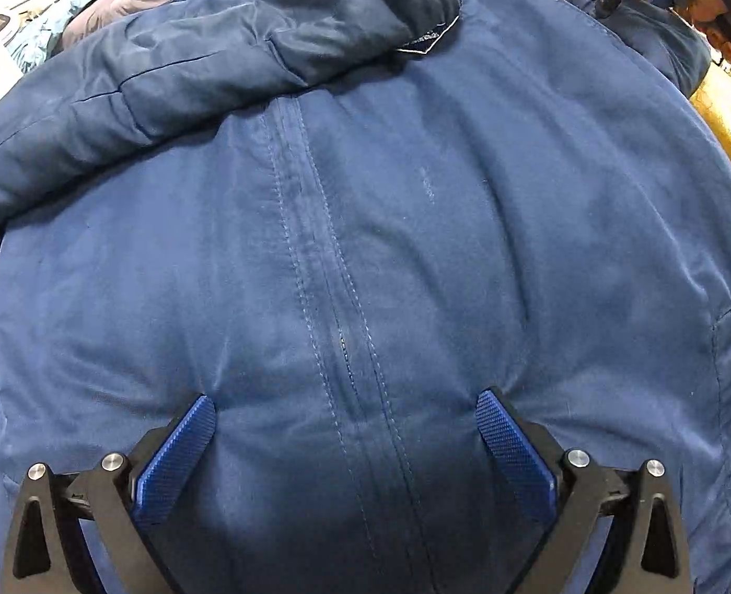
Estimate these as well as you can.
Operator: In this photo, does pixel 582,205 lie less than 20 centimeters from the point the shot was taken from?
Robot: yes
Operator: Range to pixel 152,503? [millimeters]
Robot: 55 millimeters
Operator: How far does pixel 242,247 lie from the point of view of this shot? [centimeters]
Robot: 12.1 centimeters
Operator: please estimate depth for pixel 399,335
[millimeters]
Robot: 108 millimeters
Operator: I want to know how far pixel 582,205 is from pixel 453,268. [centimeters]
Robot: 7.4 centimeters
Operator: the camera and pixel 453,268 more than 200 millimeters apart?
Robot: no
